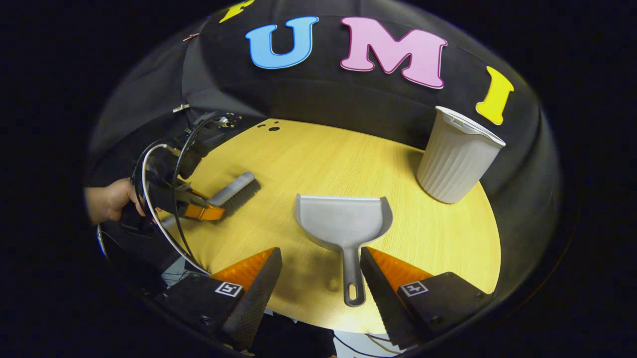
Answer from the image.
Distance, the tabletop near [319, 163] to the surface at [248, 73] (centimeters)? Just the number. 64.7
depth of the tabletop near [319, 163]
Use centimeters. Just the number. 44.5
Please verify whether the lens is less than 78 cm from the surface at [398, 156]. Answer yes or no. yes
